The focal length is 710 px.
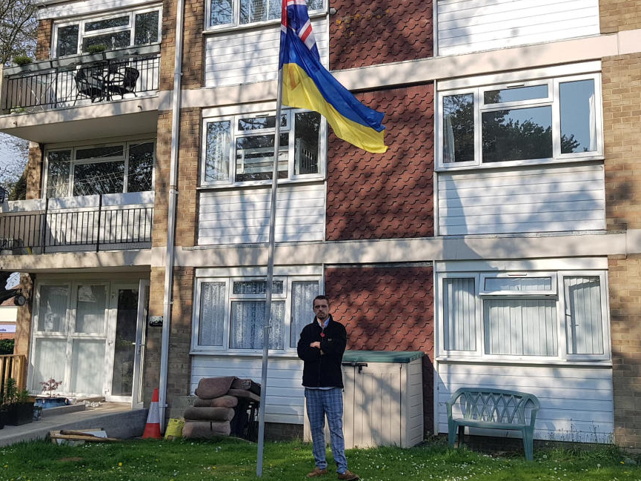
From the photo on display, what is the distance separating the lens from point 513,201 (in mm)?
10352

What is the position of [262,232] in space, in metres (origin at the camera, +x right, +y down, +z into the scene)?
(-0.97, -0.14, 12.01)

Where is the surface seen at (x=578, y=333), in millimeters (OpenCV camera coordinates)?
(3582, 1296, 9824)

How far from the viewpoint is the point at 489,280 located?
10440 mm

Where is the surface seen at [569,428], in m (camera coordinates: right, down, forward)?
(3.38, 2.56, 9.62)

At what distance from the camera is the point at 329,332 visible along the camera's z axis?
7.63m

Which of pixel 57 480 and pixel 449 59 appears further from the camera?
pixel 449 59

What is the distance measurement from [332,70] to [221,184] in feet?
9.02

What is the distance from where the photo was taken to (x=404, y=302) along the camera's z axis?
35.6 feet

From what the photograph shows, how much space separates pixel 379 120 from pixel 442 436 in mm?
4639

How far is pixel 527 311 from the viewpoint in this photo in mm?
10168

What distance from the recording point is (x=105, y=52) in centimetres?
1404

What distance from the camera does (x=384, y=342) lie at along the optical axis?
427 inches

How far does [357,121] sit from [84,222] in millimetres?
7923

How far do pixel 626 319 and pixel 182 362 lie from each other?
7.15 m

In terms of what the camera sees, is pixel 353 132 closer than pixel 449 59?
Yes

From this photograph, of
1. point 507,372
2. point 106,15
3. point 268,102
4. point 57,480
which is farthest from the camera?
point 106,15

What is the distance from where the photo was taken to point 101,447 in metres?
10.2

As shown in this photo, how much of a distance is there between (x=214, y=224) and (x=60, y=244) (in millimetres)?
4306

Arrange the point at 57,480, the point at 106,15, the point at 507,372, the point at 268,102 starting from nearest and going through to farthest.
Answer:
the point at 57,480, the point at 507,372, the point at 268,102, the point at 106,15

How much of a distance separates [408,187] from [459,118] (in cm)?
131

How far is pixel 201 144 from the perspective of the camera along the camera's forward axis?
42.0ft
